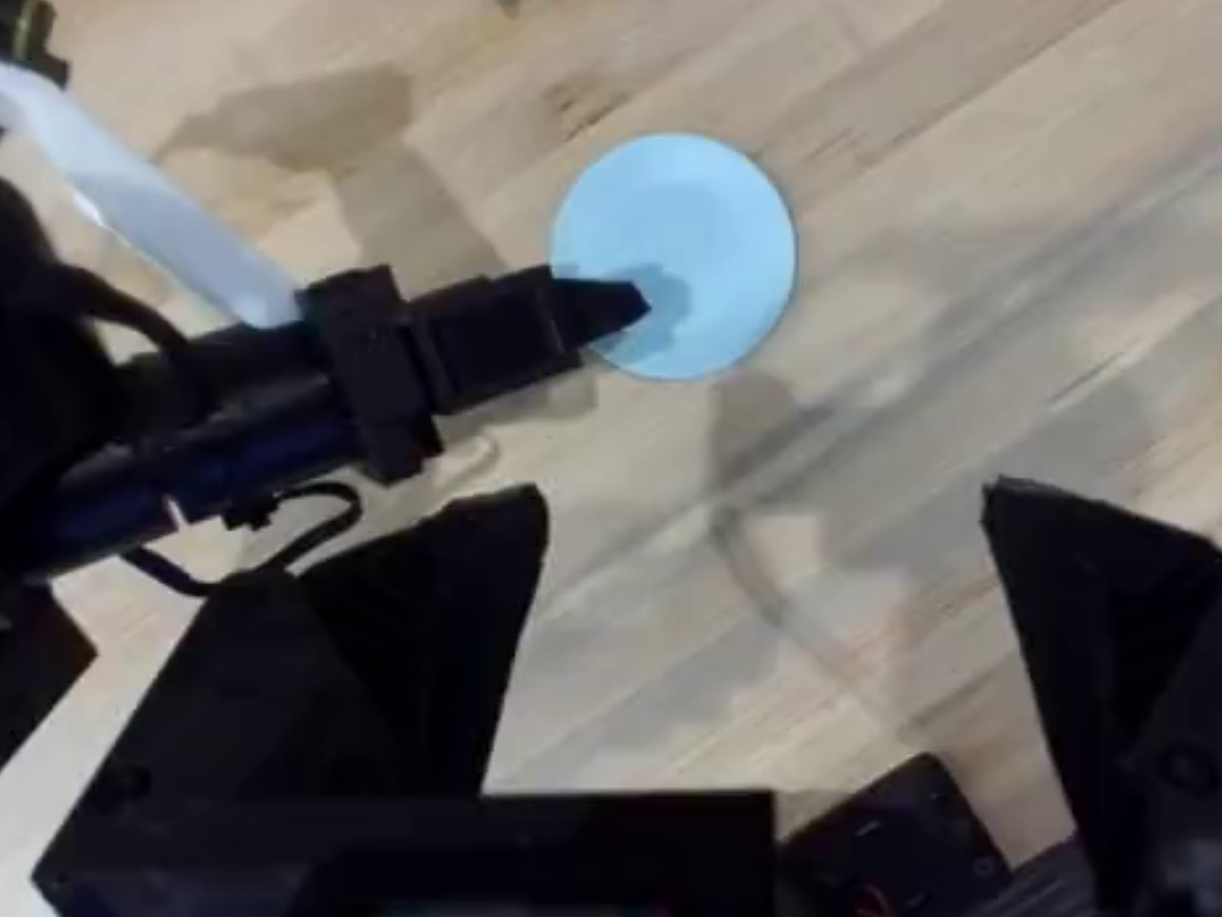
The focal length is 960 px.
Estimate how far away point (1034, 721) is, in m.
0.45
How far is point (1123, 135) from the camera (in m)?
0.45
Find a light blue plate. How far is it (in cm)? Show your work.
Pixel: (674, 224)
Opposite edges: (621, 145), (736, 361)
Size in the image = sqrt((736 - 621)^2 + (361 - 145)^2) = 245 px
True size ≈ 11.5 cm
Depth = focal length * true size / size in the image = 960 * 11.5 / 245 = 45.1 cm
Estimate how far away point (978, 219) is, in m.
0.45
